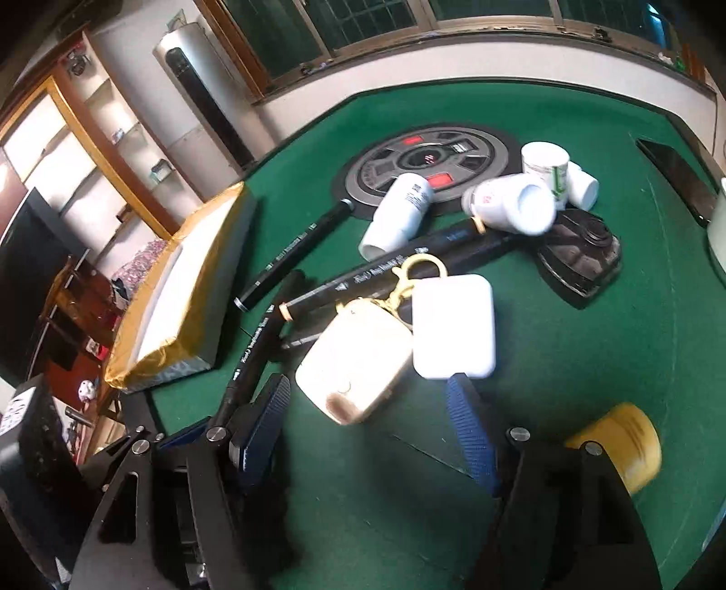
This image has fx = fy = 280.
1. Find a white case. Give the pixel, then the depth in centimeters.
(454, 325), 12.4 centimeters
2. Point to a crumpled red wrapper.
The camera can't see the crumpled red wrapper from here.
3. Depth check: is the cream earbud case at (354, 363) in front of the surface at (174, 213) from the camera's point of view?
yes
